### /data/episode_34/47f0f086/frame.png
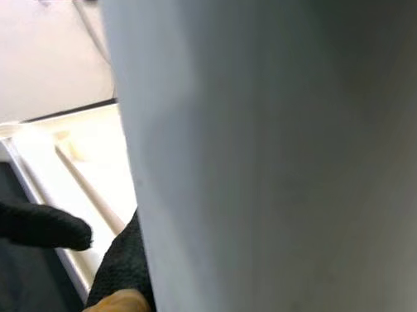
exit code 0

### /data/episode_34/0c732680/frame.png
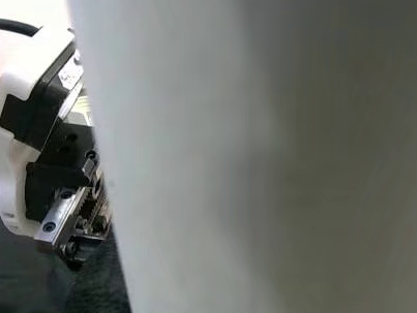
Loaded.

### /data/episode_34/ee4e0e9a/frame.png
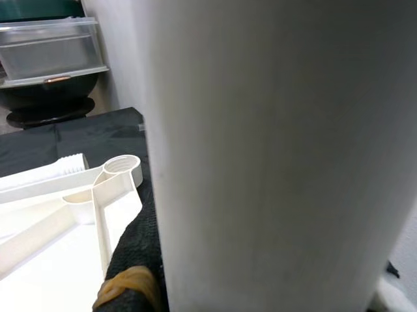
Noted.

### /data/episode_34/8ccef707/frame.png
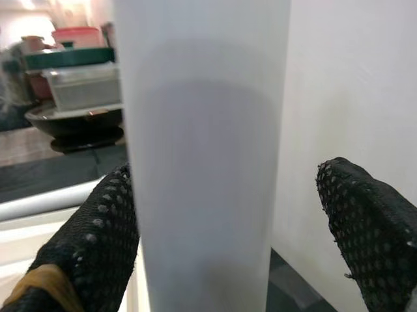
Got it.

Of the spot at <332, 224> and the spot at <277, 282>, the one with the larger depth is the spot at <277, 282>.
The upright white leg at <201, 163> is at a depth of 2.4 in.
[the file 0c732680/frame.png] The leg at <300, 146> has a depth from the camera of 1.8 in.
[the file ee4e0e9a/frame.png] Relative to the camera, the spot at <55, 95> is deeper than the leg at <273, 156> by 28.0 in.
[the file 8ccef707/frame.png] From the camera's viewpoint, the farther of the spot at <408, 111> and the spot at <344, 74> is the spot at <344, 74>.
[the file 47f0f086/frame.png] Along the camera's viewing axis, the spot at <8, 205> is 7.8 in out.
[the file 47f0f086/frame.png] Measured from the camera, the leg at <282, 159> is 1.8 in away.
